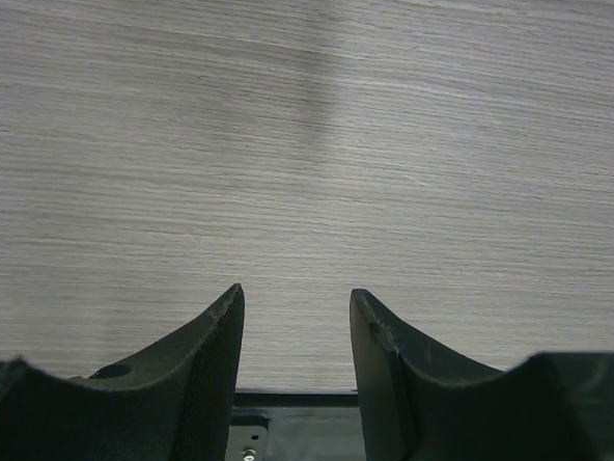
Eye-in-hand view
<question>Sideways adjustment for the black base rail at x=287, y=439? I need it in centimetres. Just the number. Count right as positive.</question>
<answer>-1.4</answer>
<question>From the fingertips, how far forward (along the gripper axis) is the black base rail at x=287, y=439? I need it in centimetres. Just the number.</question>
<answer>0.9</answer>
